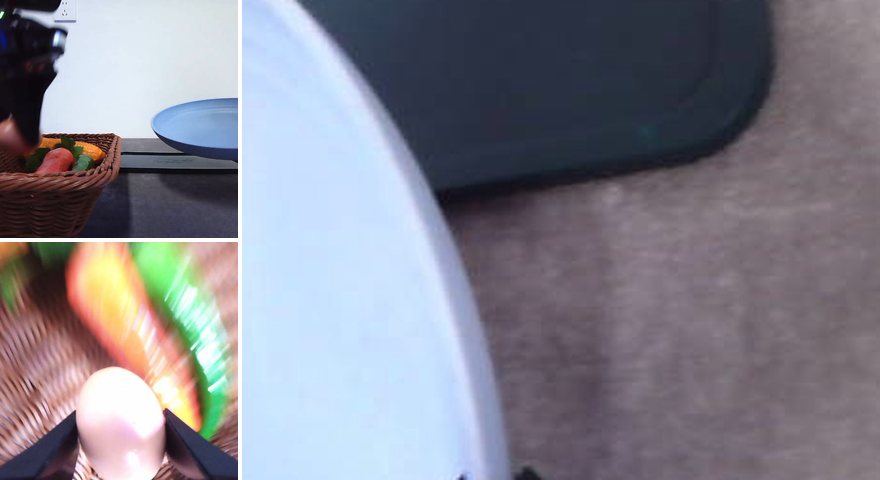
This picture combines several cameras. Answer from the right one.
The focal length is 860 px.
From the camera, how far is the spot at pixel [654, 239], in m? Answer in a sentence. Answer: The camera is separated from the spot at pixel [654, 239] by 0.225 metres.
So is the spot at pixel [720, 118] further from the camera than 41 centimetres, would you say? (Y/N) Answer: N
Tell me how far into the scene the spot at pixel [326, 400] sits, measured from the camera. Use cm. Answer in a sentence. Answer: The spot at pixel [326, 400] is at a depth of 14.6 centimetres.
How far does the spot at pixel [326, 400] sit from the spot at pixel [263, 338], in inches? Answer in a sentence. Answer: A straight line from the spot at pixel [263, 338] to the spot at pixel [326, 400] would be 0.8 inches long.
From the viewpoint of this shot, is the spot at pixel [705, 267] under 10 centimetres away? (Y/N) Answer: N
